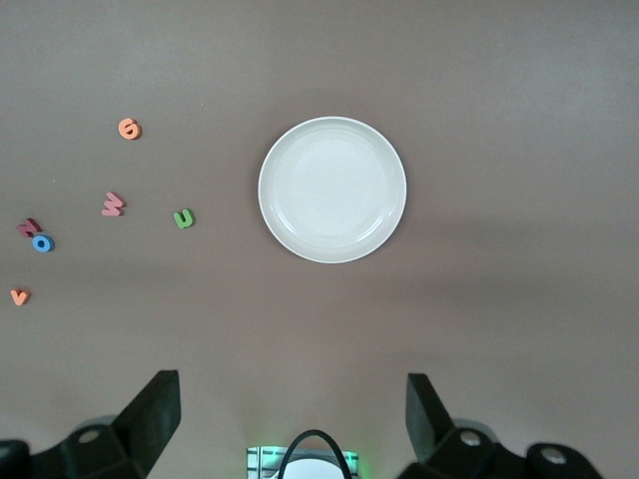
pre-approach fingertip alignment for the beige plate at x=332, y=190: right 1.2in and up 3.4in
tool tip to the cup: not in the image
